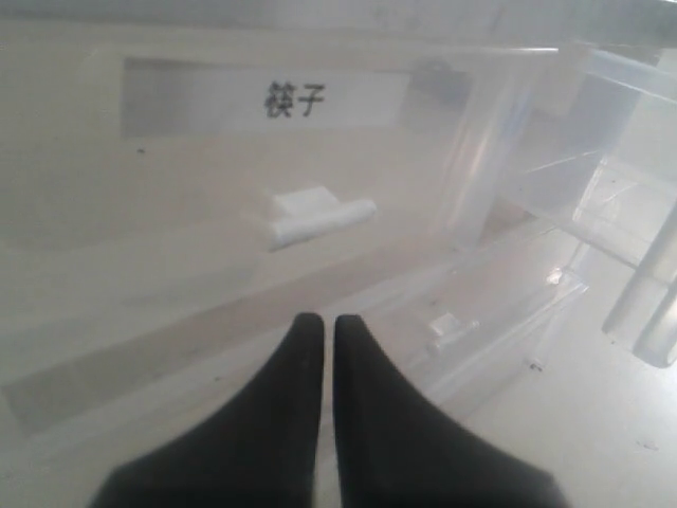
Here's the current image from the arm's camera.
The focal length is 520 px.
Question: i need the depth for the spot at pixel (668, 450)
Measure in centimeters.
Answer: Maybe 32.3 centimeters.

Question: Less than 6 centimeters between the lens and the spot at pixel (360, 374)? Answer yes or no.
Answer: no

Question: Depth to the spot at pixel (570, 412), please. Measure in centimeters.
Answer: Estimated at 33.6 centimeters.

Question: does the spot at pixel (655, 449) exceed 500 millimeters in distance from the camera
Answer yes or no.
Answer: no

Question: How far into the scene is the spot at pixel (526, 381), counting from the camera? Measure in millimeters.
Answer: Roughly 353 millimeters from the viewpoint.

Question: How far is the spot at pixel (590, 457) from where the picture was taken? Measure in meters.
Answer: Looks like 0.307 meters.

